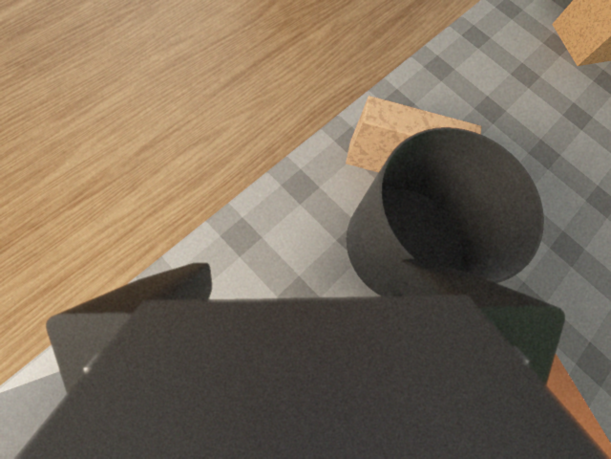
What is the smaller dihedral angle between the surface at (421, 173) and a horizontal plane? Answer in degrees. 90
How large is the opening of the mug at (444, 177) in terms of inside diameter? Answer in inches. 2.9
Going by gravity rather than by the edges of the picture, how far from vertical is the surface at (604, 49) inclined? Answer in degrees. 0
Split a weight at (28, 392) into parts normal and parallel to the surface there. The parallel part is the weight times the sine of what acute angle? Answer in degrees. 37
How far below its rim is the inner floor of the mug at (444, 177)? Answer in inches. 2.6
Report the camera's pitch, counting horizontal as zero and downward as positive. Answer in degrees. 71
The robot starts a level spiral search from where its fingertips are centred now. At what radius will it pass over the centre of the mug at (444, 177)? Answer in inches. 3.0
